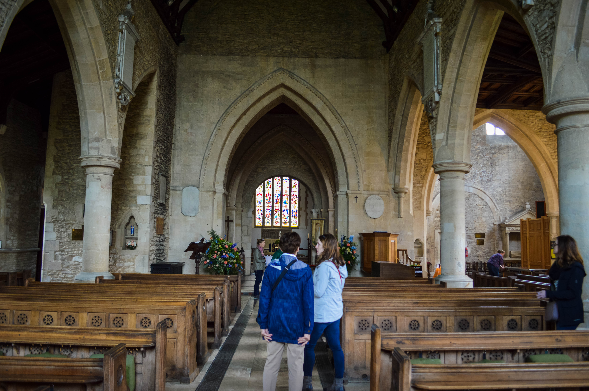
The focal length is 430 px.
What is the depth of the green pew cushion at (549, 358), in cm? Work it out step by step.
Edge pixels: (526, 358), (572, 358)
Physical size ≈ 29.6 cm
Size in pixels = 572 − 526 = 46 px
Distance from the camera = focal length × physical size / size in pixels = 430 × 29.6 / 46 = 276.7 cm
